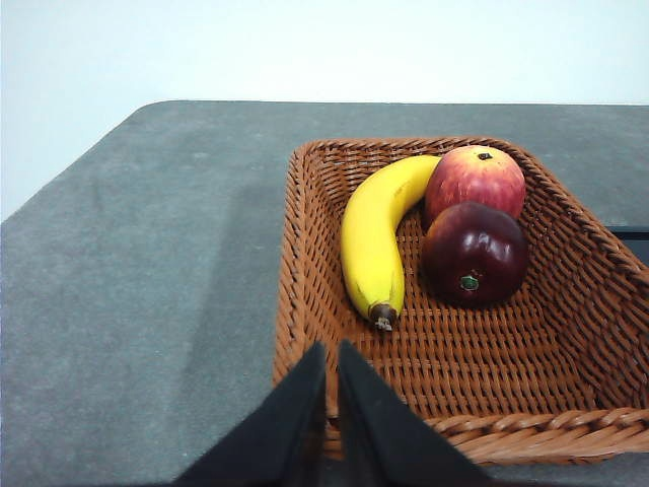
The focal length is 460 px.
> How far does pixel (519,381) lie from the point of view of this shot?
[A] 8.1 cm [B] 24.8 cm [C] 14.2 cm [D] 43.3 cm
B
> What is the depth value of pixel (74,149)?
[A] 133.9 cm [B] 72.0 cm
B
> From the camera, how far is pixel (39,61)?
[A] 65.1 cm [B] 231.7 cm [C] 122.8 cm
A
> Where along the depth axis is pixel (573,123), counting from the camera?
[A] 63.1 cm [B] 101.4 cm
A
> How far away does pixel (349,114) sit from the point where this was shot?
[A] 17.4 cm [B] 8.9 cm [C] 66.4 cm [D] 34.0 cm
C
